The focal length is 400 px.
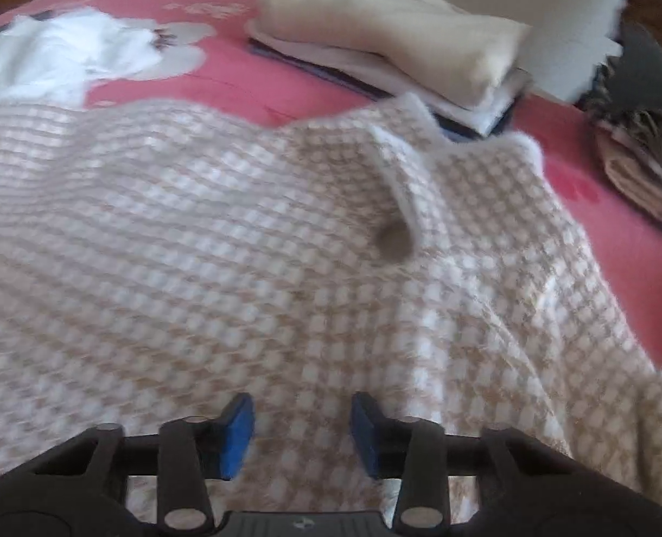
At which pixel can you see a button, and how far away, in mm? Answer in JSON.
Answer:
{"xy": [392, 243], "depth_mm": 222}

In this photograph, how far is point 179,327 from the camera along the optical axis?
17.6cm

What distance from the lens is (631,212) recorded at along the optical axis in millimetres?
332

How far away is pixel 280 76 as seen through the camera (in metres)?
0.358

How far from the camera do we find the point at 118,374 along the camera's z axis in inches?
6.18

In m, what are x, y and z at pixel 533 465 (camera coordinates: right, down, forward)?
(0.043, 0.040, 0.070)

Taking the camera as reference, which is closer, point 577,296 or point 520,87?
point 577,296

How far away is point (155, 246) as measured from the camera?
198 millimetres

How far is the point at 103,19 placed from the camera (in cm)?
30.8

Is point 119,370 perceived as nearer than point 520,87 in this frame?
Yes

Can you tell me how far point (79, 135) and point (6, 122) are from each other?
6.9cm

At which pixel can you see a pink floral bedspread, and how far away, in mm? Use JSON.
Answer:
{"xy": [221, 64], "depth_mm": 361}

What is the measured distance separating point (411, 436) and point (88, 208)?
21.1cm

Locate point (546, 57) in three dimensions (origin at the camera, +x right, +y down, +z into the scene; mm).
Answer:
(666, -660, 986)

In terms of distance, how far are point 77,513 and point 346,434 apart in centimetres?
12.3

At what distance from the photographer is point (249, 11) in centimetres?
48.7

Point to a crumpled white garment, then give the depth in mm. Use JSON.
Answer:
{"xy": [53, 59], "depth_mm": 258}

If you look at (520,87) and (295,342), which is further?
(520,87)

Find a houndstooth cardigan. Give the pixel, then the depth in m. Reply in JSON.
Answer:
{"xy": [210, 238], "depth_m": 0.207}

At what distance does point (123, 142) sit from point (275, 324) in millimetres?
168

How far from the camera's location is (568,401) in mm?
167
